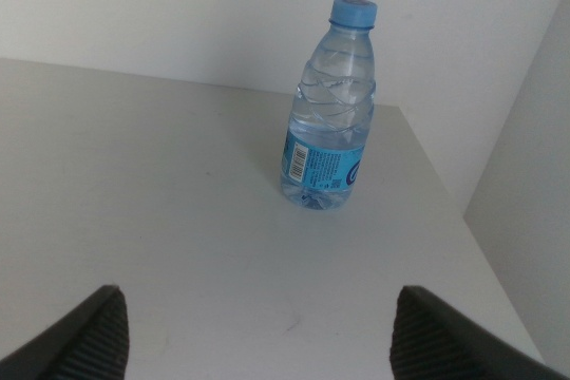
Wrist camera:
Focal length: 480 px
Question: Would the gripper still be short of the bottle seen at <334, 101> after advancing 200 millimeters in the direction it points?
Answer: yes

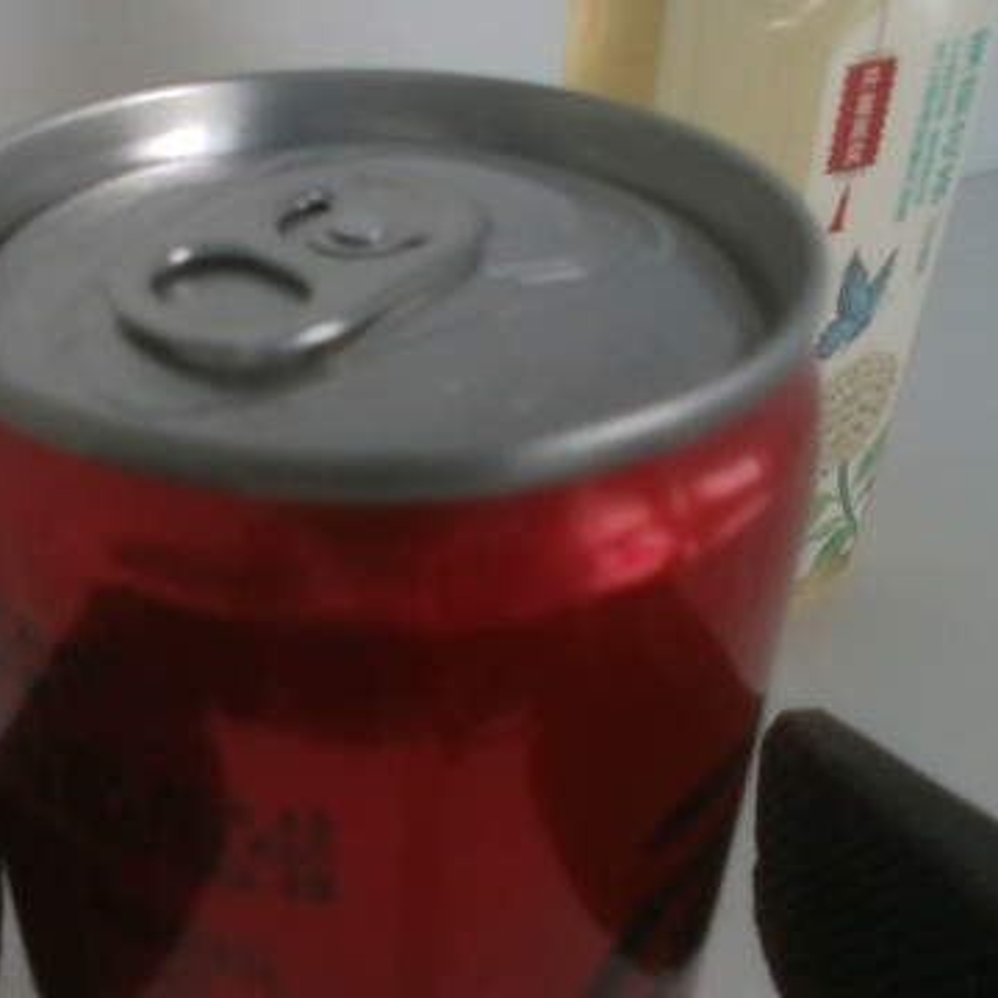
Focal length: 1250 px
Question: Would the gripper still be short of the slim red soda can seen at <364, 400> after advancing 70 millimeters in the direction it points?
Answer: yes

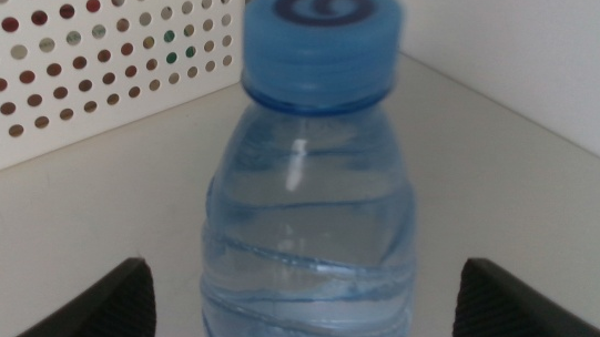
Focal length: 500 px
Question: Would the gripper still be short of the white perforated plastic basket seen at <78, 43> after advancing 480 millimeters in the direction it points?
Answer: no

